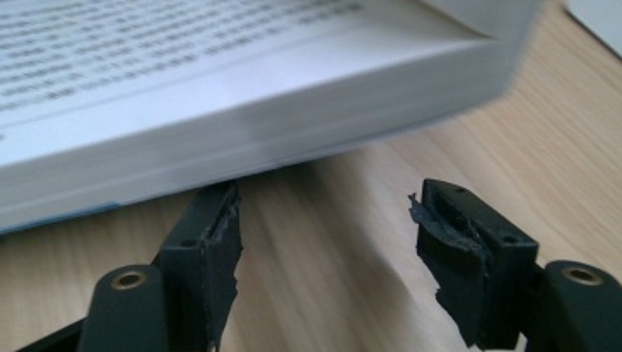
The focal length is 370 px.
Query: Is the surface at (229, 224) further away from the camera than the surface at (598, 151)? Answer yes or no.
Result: No.
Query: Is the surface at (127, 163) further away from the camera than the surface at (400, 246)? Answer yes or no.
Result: No.
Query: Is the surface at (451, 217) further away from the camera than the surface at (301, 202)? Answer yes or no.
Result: No.
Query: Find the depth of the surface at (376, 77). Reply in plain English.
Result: Maybe 0.087 m.
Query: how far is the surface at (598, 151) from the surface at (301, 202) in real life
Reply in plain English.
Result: It comes to 0.119 m.
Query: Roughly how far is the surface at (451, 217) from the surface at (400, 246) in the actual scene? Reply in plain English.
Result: Somewhere around 0.041 m.
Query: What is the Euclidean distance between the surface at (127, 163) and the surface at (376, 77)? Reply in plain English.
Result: roughly 0.062 m
